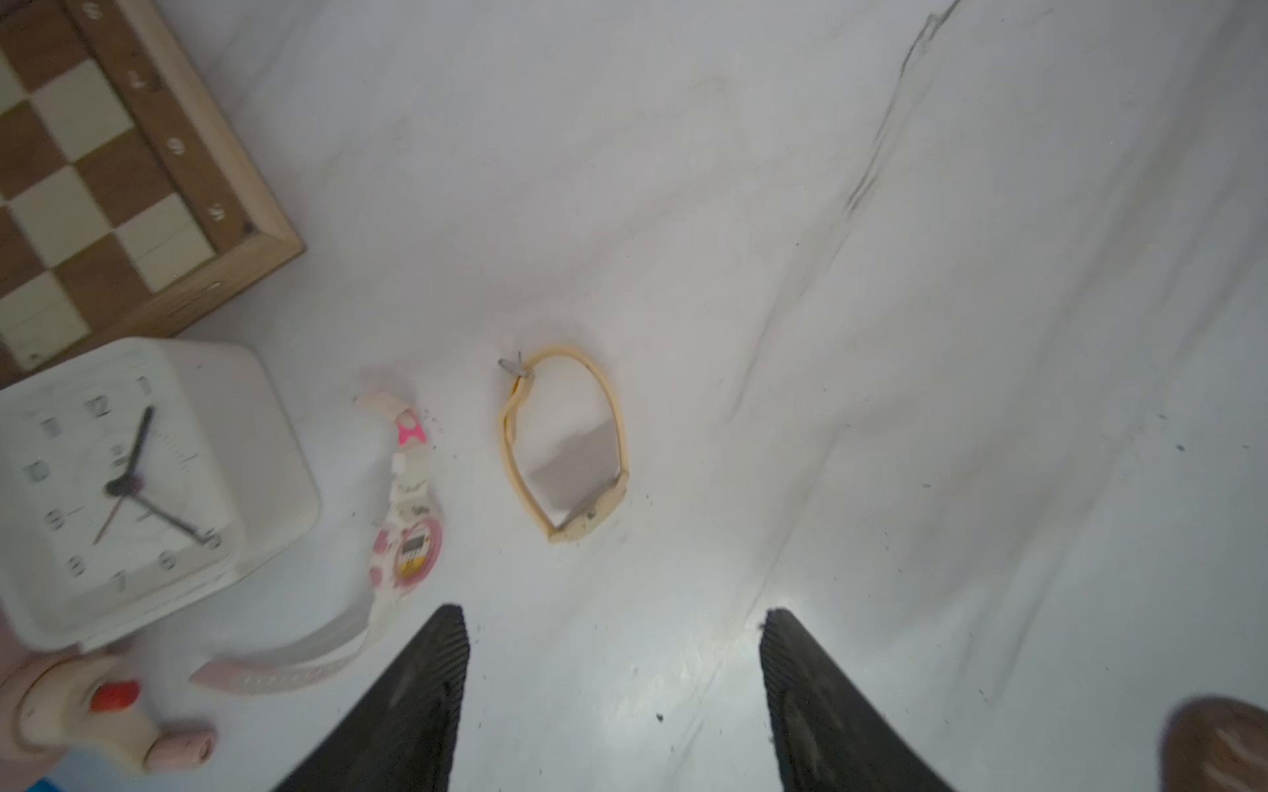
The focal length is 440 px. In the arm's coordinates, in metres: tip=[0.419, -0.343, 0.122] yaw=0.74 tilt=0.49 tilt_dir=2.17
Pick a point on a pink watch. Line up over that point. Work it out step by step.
Pink watch: pixel (410, 548)
Going straight down, the gripper lands at: (611, 513)
Offset right in the image ≈ -0.081 m
Offset up in the image ≈ -0.009 m
Image right, in the arm's axes = (cos(yaw), sin(yaw)) = (cos(0.74), sin(0.74)) = (0.738, 0.674)
Image up, in the arm's axes = (-sin(yaw), cos(yaw)) = (-0.674, 0.738)
Move = offset right * image right + offset up * image up = -0.081 * (0.738, 0.674) + (-0.009) * (-0.674, 0.738) = (-0.054, -0.061) m
Goal = tip + move = (0.419, -0.343) + (-0.054, -0.061) = (0.365, -0.404) m
Distance to move = sqrt((-0.054)^2 + (-0.061)^2) = 0.081 m
Lined up before moving (within 0.02 m)? 0.081 >= 0.02, so no
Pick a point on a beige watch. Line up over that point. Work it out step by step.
Beige watch: pixel (584, 519)
Going straight down, the gripper lands at: (611, 513)
Offset right in the image ≈ -0.013 m
Offset up in the image ≈ -0.002 m
Image right, in the arm's axes = (cos(yaw), sin(yaw)) = (cos(0.74), sin(0.74)) = (0.738, 0.674)
Image up, in the arm's axes = (-sin(yaw), cos(yaw)) = (-0.674, 0.738)
Move = offset right * image right + offset up * image up = -0.013 * (0.738, 0.674) + (-0.002) * (-0.674, 0.738) = (-0.008, -0.010) m
Goal = tip + move = (0.419, -0.343) + (-0.008, -0.010) = (0.411, -0.353) m
Distance to move = sqrt((-0.008)^2 + (-0.010)^2) = 0.013 m
Lined up before moving (within 0.02 m)? 0.013 < 0.02, so yes
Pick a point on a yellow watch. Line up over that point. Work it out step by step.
Yellow watch: pixel (570, 445)
Going straight down, the gripper lands at: (611, 513)
Offset right in the image ≈ -0.018 m
Offset up in the image ≈ 0.027 m
Image right, in the arm's axes = (cos(yaw), sin(yaw)) = (cos(0.74), sin(0.74)) = (0.738, 0.674)
Image up, in the arm's axes = (-sin(yaw), cos(yaw)) = (-0.674, 0.738)
Move = offset right * image right + offset up * image up = -0.018 * (0.738, 0.674) + 0.027 * (-0.674, 0.738) = (-0.031, 0.008) m
Goal = tip + move = (0.419, -0.343) + (-0.031, 0.008) = (0.388, -0.335) m
Distance to move = sqrt((-0.031)^2 + 0.008^2) = 0.032 m
Lined up before moving (within 0.02 m)? 0.032 >= 0.02, so no
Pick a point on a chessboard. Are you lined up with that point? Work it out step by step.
Chessboard: pixel (104, 171)
Going straight down, the gripper lands at: (611, 513)
Offset right in the image ≈ -0.183 m
Offset up in the image ≈ 0.125 m
Image right, in the arm's axes = (cos(yaw), sin(yaw)) = (cos(0.74), sin(0.74)) = (0.738, 0.674)
Image up, in the arm's axes = (-sin(yaw), cos(yaw)) = (-0.674, 0.738)
Move = offset right * image right + offset up * image up = -0.183 * (0.738, 0.674) + 0.125 * (-0.674, 0.738) = (-0.219, -0.031) m
Goal = tip + move = (0.419, -0.343) + (-0.219, -0.031) = (0.200, -0.374) m
Distance to move = sqrt((-0.219)^2 + (-0.031)^2) = 0.221 m
Lined up (within 0.02 m)? 0.221 >= 0.02, so no
